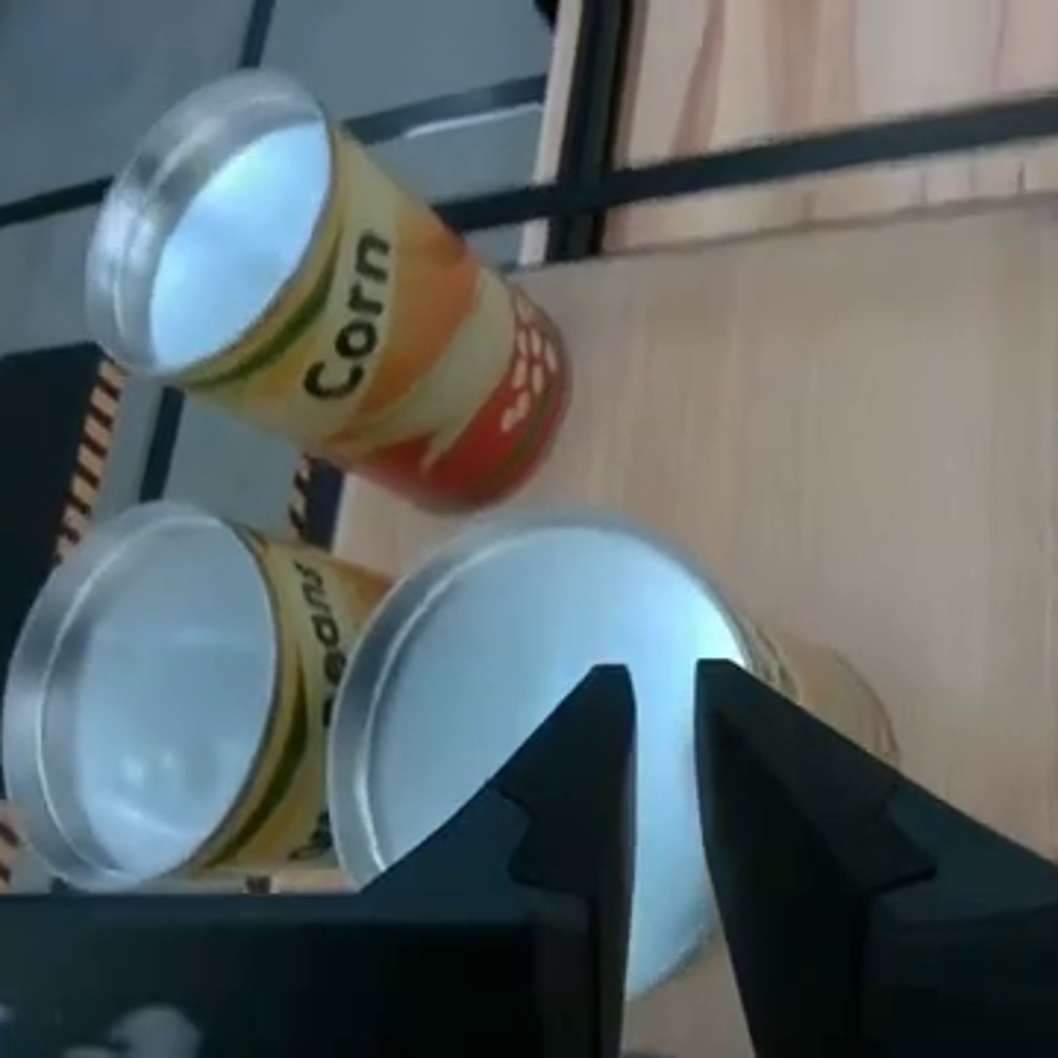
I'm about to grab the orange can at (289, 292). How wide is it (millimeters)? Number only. 58
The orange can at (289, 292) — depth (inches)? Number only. 6.9
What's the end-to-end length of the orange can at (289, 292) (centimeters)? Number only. 11.3
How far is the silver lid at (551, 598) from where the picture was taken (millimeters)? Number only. 131
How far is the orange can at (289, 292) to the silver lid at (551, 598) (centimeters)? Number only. 8.5
